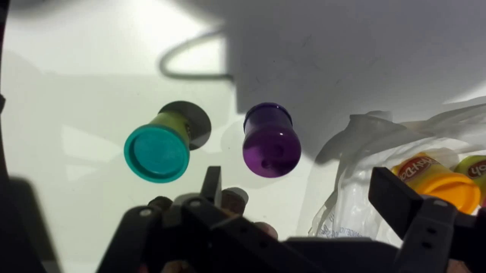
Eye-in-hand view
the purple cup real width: 4.2 cm
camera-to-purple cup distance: 21.0 cm
